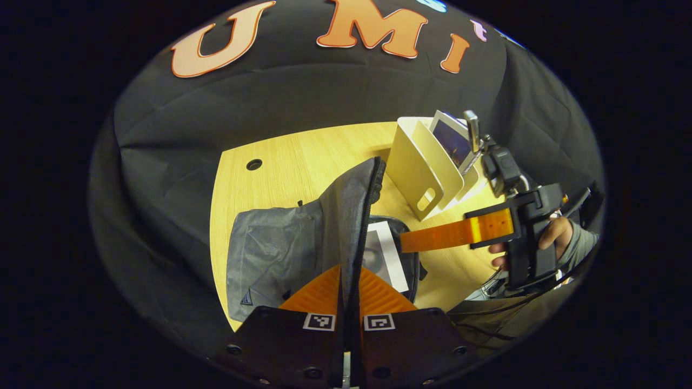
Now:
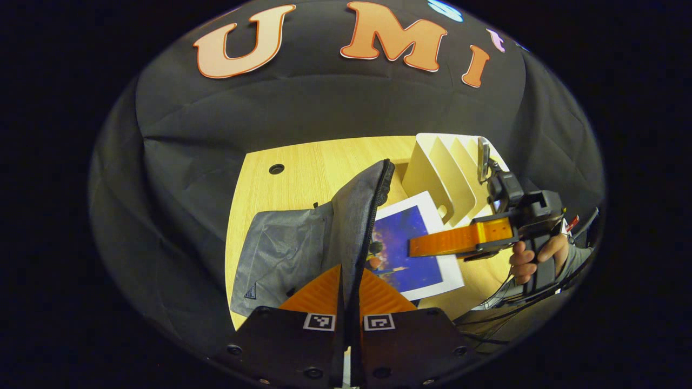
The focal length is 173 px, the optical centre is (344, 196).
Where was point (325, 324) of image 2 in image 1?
on the gripper
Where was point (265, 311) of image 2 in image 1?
on the gripper
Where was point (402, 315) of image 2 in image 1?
on the gripper
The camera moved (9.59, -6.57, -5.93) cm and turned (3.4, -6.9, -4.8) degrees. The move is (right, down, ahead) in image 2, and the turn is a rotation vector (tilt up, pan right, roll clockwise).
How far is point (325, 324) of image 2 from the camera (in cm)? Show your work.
Match in image 1: it moves with the camera, so can't triangulate
Depth by eye ~ 5.6 cm
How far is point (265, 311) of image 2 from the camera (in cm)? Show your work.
Match in image 1: it moves with the camera, so can't triangulate
Depth by eye ~ 6.0 cm
